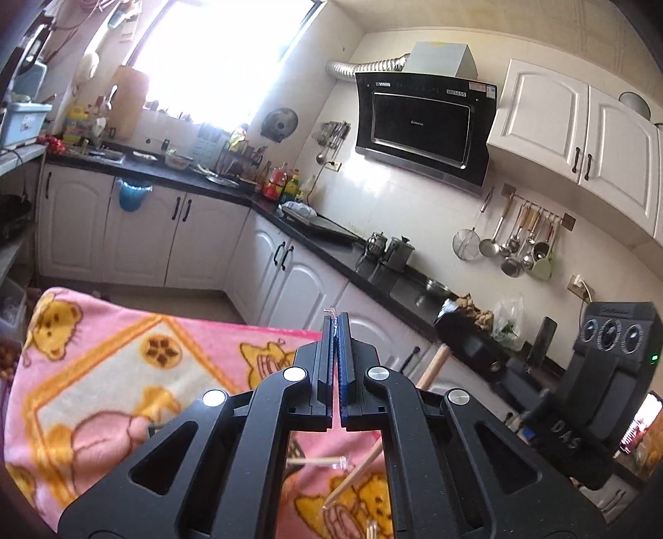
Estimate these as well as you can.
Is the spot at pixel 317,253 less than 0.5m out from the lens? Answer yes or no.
No.
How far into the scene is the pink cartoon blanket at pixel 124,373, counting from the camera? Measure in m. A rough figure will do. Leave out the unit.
0.30
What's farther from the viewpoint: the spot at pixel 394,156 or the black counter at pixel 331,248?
spot at pixel 394,156
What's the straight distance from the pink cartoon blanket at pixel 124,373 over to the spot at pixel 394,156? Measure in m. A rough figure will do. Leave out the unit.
1.57
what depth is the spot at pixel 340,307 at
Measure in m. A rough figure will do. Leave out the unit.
0.98
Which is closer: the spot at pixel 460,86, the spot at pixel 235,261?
spot at pixel 460,86
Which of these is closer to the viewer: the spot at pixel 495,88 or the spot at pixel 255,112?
spot at pixel 495,88
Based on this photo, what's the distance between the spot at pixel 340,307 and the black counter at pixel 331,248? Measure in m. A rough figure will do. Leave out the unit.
0.28
